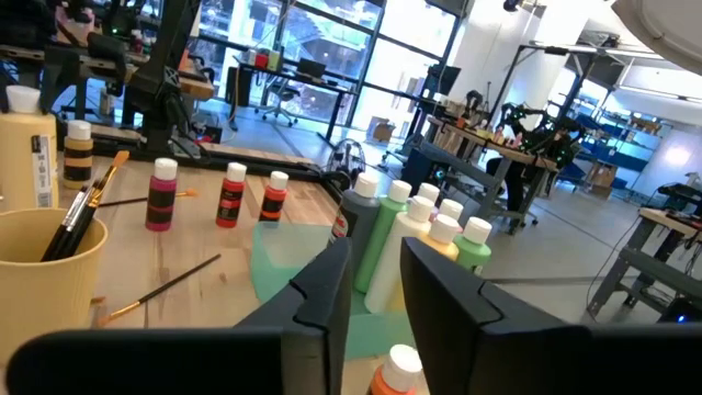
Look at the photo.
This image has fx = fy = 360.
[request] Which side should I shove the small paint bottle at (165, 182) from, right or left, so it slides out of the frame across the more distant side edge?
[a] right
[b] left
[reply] [b] left
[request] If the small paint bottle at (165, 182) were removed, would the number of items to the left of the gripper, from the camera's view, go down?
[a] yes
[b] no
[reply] [a] yes
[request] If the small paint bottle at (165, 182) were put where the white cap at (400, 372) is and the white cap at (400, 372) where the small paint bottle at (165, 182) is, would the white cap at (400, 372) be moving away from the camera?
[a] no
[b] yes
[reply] [b] yes
